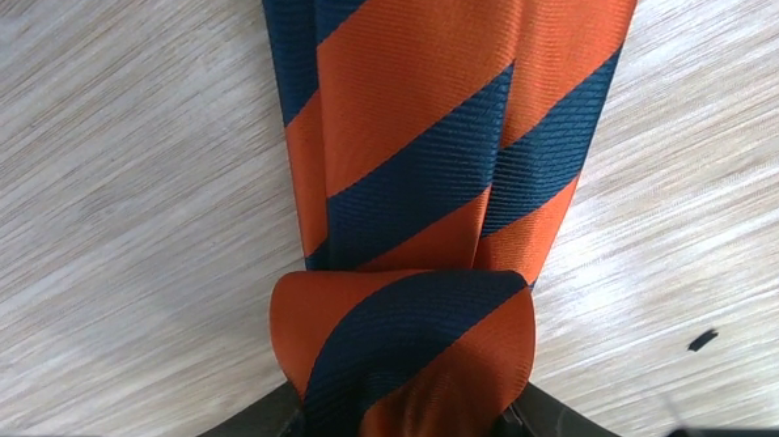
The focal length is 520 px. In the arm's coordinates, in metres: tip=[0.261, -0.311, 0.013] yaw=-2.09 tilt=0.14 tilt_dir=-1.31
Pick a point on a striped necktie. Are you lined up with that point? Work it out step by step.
Striped necktie: pixel (443, 73)
Where the gripper would land: (407, 323)
Error right in the picture ≈ 0.004 m
Error up in the picture ≈ 0.083 m
Picture right, in the arm's axes = (cos(yaw), sin(yaw)) = (cos(-2.09), sin(-2.09)) = (-0.496, -0.868)
Picture up, in the arm's axes = (-sin(yaw), cos(yaw)) = (0.868, -0.496)
Move = error right × picture right + error up × picture up = 0.004 × (-0.496, -0.868) + 0.083 × (0.868, -0.496) = (0.070, -0.045) m
Goal = tip + move = (0.261, -0.311) + (0.070, -0.045) = (0.331, -0.356) m
Length of the move = √(0.070² + (-0.045)²) = 0.083 m
Lined up (within 0.02 m)? 0.083 ≥ 0.02, so no
